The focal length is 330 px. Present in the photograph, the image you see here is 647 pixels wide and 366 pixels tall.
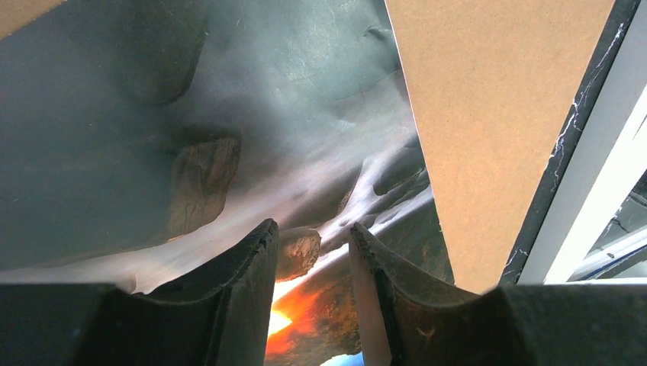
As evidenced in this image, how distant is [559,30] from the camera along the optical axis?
0.189m

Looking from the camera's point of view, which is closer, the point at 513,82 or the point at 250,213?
the point at 250,213

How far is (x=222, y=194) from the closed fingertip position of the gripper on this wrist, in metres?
0.050

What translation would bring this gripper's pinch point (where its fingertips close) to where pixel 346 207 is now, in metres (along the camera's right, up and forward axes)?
(0.020, 0.005, 0.053)

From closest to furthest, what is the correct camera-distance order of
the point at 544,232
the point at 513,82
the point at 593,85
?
1. the point at 513,82
2. the point at 593,85
3. the point at 544,232

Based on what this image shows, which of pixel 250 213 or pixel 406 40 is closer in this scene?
pixel 406 40

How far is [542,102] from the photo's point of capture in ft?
0.720

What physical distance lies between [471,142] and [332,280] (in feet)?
0.443

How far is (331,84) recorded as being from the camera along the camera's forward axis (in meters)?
0.153

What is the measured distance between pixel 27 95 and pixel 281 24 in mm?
94

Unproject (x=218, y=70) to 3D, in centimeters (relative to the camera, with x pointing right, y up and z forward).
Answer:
(-4.0, 4.6, 13.2)

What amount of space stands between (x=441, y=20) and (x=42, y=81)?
0.166 meters

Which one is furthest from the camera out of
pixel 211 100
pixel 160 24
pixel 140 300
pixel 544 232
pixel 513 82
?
pixel 544 232

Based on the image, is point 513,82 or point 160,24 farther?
point 513,82

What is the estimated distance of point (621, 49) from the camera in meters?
0.220

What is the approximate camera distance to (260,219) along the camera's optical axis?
183mm

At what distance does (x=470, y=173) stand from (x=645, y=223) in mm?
370

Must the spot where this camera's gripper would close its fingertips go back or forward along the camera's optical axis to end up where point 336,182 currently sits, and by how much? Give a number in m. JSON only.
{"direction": "forward", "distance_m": 0.039}

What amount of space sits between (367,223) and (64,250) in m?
0.165

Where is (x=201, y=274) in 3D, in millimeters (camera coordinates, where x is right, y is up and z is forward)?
(-30, -23, 84)

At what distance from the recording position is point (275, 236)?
0.148m

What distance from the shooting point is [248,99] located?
14.2 cm

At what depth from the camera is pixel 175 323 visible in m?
0.046

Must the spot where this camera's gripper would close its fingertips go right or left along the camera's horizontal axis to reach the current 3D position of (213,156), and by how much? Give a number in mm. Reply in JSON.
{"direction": "left", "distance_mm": 46}

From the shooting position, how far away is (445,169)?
0.718 feet

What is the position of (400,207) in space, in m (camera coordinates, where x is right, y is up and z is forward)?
(0.056, -0.015, 0.223)

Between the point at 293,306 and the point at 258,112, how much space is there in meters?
0.154
